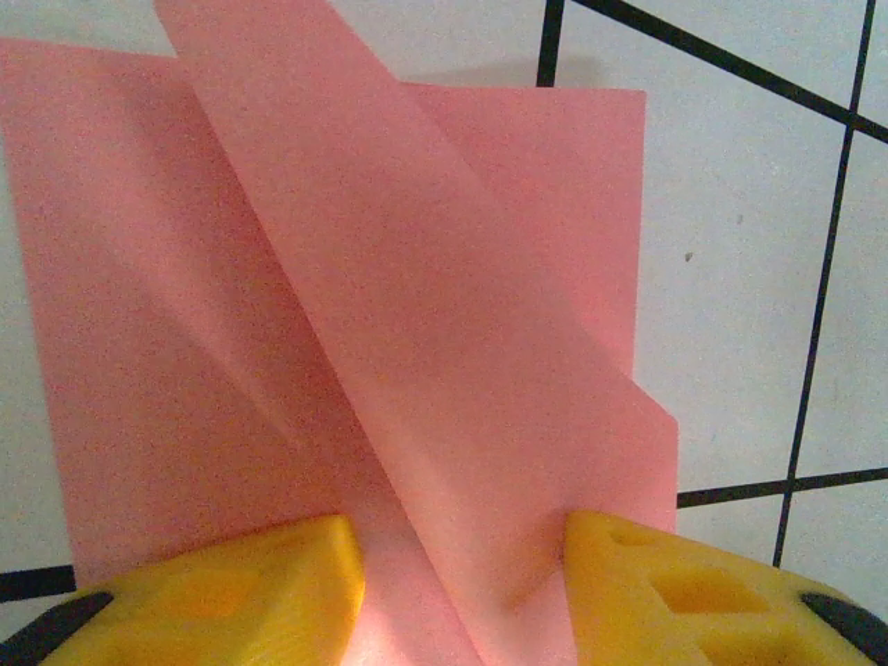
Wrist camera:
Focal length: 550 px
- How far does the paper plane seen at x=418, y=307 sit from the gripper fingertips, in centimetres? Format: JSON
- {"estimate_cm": 4.0}
